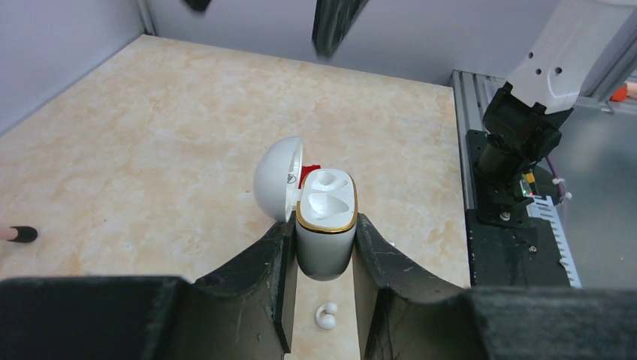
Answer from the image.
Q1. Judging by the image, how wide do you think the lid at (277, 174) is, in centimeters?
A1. 1.7 centimeters

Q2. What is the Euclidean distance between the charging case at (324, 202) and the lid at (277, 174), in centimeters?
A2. 2.0 centimeters

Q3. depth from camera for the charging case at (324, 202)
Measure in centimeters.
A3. 11.6 centimeters

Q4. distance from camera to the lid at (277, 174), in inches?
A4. 4.6 inches

